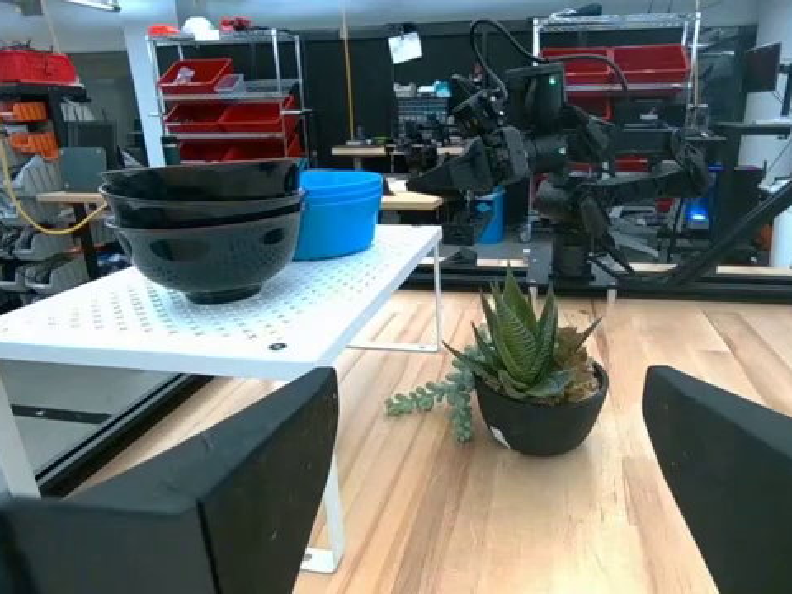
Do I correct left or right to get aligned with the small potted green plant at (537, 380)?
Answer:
Right.
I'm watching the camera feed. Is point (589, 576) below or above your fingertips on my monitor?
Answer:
Below.
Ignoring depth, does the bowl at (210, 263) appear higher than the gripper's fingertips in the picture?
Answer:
Yes.
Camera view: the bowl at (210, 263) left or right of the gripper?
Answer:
Left.
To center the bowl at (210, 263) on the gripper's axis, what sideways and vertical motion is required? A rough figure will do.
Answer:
Left by 6 in, then down by 1 in.
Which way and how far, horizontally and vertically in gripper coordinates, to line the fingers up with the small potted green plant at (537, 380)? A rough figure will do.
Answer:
Right by 2 in, then down by 5 in.
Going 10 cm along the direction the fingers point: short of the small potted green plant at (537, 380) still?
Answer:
Yes.
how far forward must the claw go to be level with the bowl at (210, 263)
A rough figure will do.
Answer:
Around 8 in.
